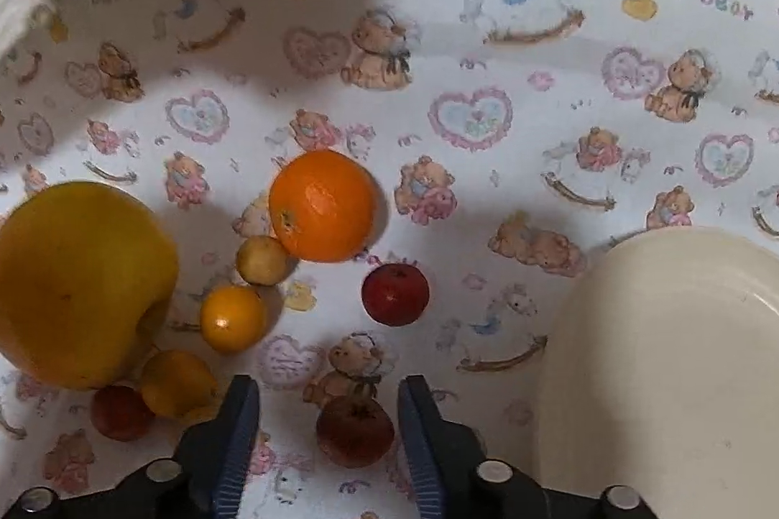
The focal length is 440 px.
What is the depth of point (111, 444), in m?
0.17
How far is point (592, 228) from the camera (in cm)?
18.9
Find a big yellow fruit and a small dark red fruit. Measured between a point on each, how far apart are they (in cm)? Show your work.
Big yellow fruit: pixel (81, 284), depth ≈ 13.2 cm
Small dark red fruit: pixel (354, 430), depth ≈ 13.8 cm
Offset across the image ≈ 10.3 cm
Depth offset = 13.8 - 13.2 = 0.6 cm
Straight-line distance = √(offset across the image² + depth offset²) = √(10.3² + 0.6²) = 10.3 cm
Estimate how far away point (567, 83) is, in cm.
14.8
